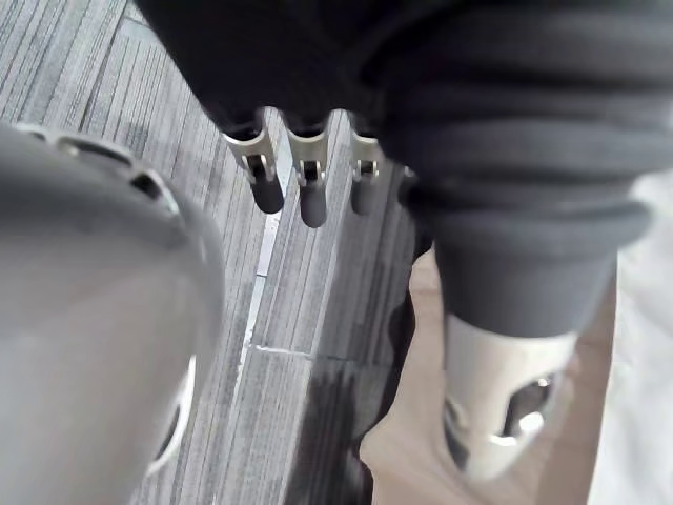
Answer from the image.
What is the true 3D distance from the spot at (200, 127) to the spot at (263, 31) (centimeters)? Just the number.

54

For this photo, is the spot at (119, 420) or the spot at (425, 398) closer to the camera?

spot at (119, 420)

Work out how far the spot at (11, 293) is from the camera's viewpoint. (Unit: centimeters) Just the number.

11

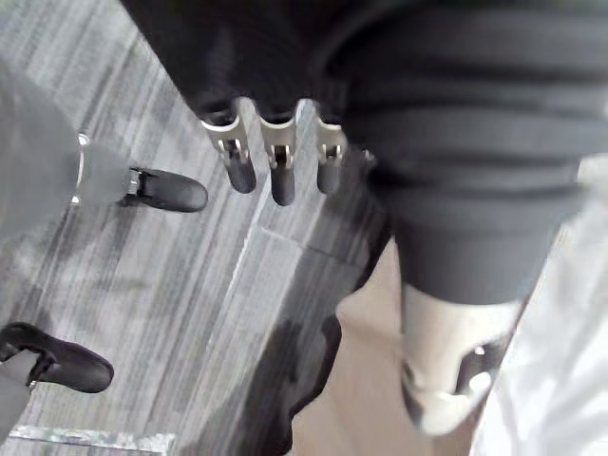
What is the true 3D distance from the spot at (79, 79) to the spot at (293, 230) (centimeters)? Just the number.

45

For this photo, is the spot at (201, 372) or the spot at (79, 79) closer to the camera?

spot at (79, 79)

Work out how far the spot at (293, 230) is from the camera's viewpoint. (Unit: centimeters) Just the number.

64

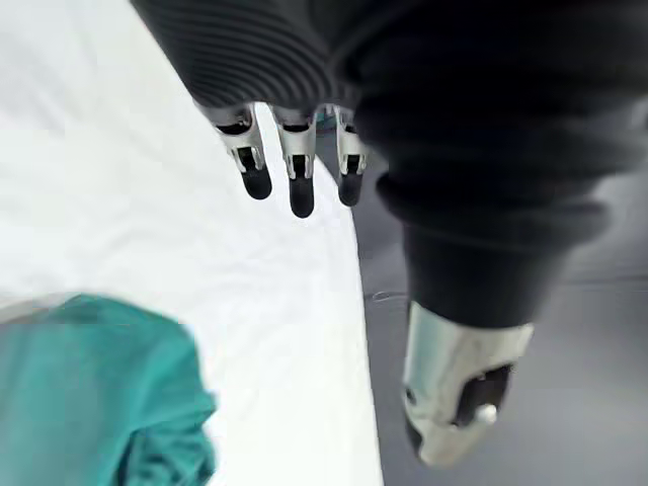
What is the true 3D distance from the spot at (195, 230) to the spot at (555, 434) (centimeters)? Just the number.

133

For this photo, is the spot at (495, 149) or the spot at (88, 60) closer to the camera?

spot at (495, 149)

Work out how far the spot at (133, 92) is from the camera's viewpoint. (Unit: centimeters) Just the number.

30

